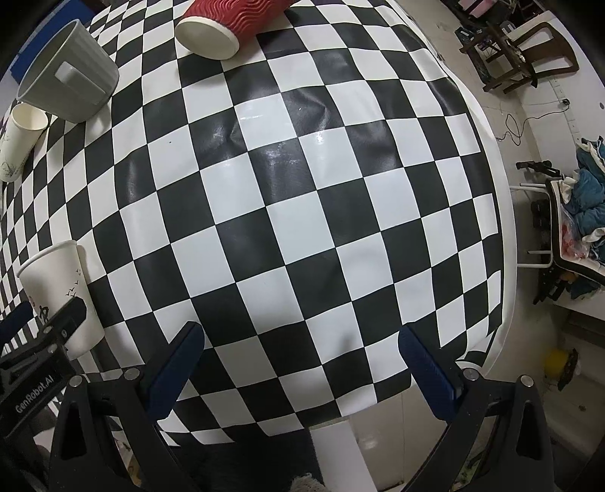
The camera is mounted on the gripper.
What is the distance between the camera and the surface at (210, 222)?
6 inches
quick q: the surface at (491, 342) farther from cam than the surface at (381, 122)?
yes
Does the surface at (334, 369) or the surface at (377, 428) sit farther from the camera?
the surface at (377, 428)
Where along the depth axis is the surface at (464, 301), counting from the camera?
8 inches
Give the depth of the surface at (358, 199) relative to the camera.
7 inches
